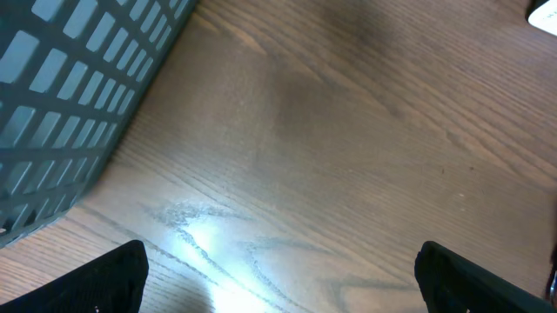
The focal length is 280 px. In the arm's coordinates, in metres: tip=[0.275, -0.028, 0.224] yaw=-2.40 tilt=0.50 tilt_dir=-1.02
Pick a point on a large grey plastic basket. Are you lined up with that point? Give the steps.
Large grey plastic basket: at (83, 47)
Going straight down, the gripper lands at: (258, 192)
Gap right in the picture ≈ -0.115 m
Gap up in the picture ≈ 0.105 m
Picture right, in the arm's axes = (cos(yaw), sin(yaw)) = (cos(-2.40), sin(-2.40)) = (-0.737, -0.675)
Picture up, in the arm's axes = (-sin(yaw), cos(yaw)) = (0.675, -0.737)
Move = gap right · picture right + gap up · picture up = -0.115 · (-0.737, -0.675) + 0.105 · (0.675, -0.737) = (0.156, 0.000) m
Goal = tip + move = (0.275, -0.028) + (0.156, 0.000) = (0.431, -0.028) m
Length of the move = √(0.156² + 0.000²) = 0.156 m
Lined up (within 0.02 m)? 0.156 ≥ 0.02, so no
